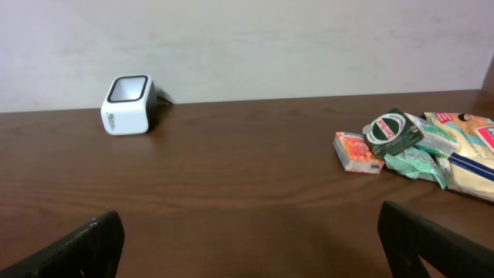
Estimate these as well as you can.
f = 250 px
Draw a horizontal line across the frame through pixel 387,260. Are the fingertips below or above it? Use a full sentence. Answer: In the frame, the fingertips are above pixel 387,260.
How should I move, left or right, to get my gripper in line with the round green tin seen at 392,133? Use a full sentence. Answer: With the gripper as reference, the round green tin seen at 392,133 sits to the right.
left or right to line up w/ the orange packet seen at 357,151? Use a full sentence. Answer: For alignment with the orange packet seen at 357,151, the direction of travel is right.
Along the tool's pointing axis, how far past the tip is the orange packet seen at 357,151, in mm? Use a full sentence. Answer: Along where the gripper points, the separation between its tips and the orange packet seen at 357,151 is 252 millimeters.
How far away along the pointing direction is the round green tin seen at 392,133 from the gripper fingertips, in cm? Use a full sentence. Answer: The approach depth from the fingertips to the round green tin seen at 392,133 is about 24.7 centimeters.
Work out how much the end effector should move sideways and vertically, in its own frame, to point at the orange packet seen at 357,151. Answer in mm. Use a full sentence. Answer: To center the orange packet seen at 357,151 on the tool axis, the gripper moves 162 millimeters right and 98 millimeters down.
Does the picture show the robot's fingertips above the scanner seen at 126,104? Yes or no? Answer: No.
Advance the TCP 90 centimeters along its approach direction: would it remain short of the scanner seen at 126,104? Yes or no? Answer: No.
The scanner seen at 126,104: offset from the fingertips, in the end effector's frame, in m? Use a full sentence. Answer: In the end effector's own frame, reaching the scanner seen at 126,104 takes a move of 0.223 meters left, 0.066 meters down and 0.376 meters forward.
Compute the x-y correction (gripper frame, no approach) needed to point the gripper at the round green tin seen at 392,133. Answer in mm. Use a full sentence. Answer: To center the round green tin seen at 392,133 on the tool axis, the gripper moves 203 millimeters right and 66 millimeters down.
